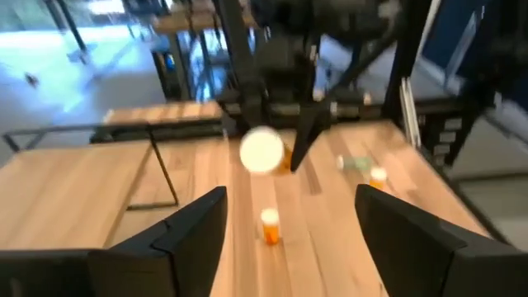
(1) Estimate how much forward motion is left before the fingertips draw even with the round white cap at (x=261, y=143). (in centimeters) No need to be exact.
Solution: about 15 cm
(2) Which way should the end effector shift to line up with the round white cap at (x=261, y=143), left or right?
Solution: left
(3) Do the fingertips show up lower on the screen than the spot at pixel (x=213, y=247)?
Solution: no
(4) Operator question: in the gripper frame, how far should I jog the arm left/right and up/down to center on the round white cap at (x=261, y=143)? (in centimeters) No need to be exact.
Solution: 2 cm left, 3 cm down
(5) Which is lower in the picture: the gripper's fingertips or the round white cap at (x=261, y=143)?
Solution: the gripper's fingertips
